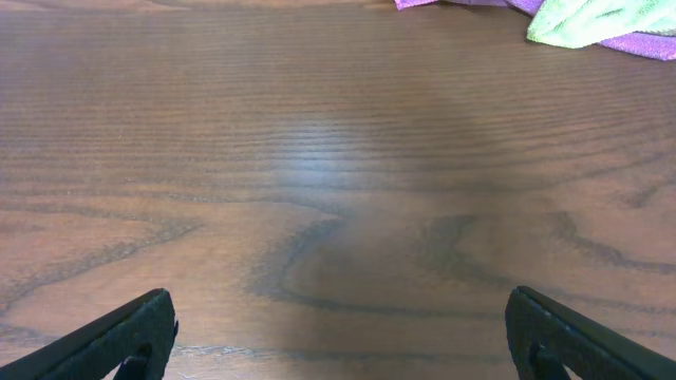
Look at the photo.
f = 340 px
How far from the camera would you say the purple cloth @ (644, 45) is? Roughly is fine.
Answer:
25 cm or so.
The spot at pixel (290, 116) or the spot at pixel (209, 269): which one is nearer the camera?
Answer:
That's the spot at pixel (209, 269).
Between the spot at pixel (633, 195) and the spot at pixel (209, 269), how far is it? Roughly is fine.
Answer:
Somewhere around 25 cm.
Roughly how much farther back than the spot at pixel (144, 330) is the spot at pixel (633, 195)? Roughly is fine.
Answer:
Looks like 12 cm.
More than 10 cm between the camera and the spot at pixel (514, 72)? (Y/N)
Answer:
Y
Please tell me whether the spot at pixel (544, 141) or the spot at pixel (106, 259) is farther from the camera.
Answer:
The spot at pixel (544, 141) is farther.
